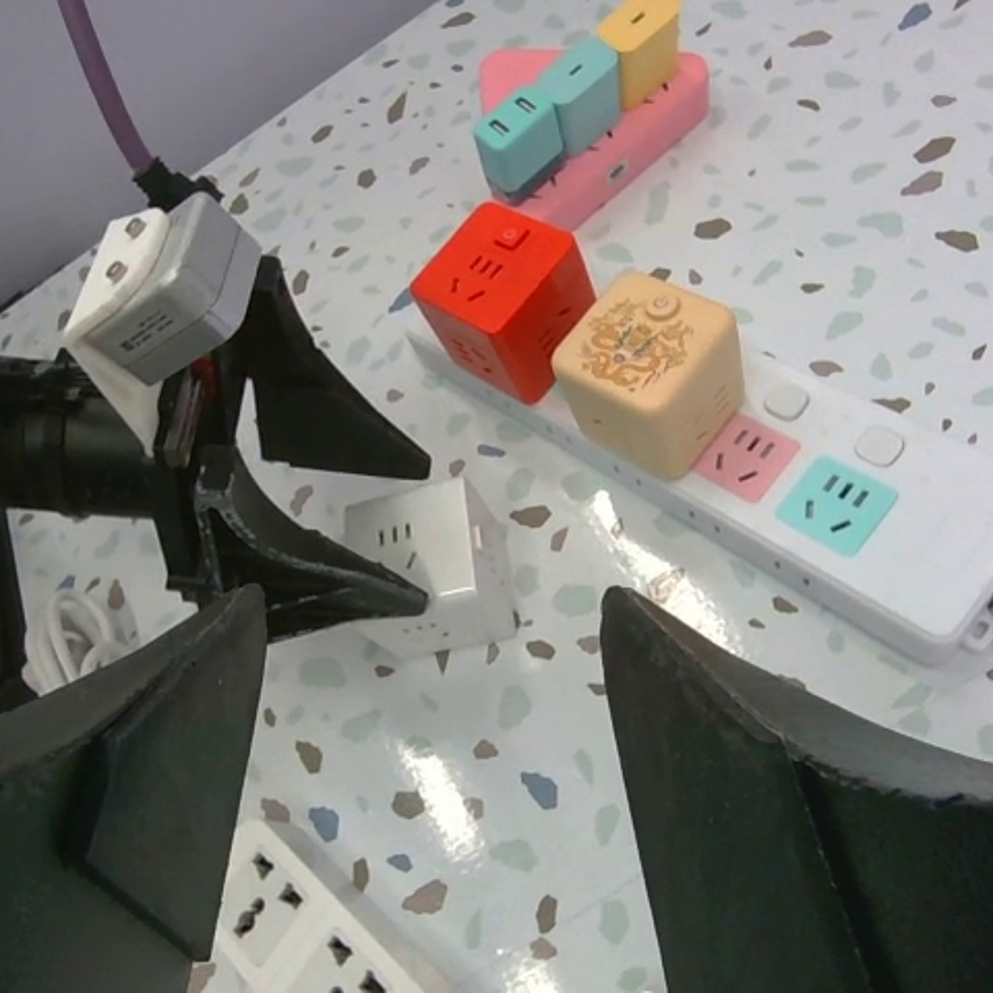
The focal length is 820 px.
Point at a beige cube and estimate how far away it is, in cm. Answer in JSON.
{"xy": [650, 367], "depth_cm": 30.9}
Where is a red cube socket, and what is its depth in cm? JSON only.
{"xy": [501, 290], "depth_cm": 35.4}
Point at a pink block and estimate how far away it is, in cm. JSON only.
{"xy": [654, 125], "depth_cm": 45.2}
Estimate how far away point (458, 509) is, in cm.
34.9
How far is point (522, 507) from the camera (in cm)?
40.6
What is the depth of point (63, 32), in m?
0.58
